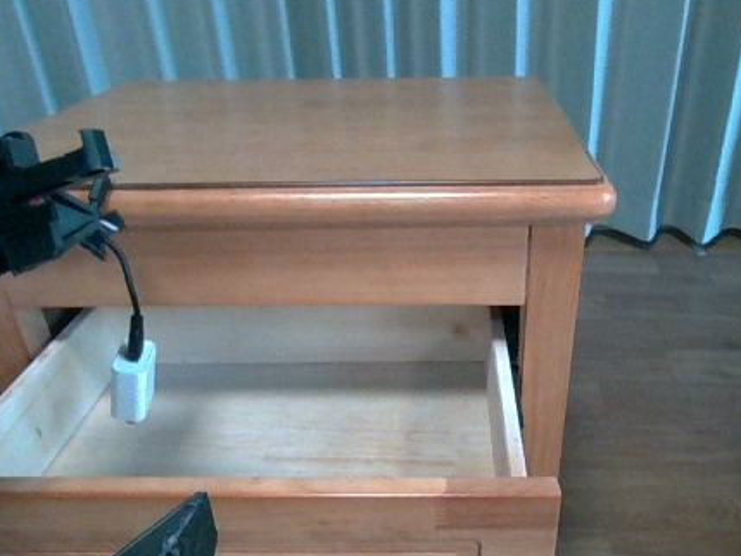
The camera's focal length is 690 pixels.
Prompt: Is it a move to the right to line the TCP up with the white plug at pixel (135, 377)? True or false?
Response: false

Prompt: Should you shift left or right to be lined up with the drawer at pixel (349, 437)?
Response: left

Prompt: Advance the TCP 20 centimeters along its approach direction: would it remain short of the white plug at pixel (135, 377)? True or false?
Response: true

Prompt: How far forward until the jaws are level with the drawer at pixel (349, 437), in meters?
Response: 0.353

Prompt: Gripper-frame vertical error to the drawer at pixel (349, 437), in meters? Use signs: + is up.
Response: -0.252

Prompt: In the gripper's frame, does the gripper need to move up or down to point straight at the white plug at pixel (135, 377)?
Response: down

